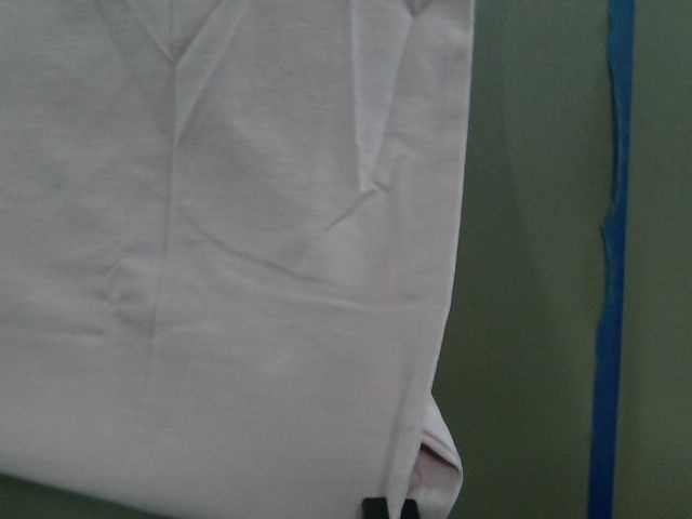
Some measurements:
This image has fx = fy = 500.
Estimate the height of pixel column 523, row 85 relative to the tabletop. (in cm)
0.0
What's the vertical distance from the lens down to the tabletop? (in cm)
19.9
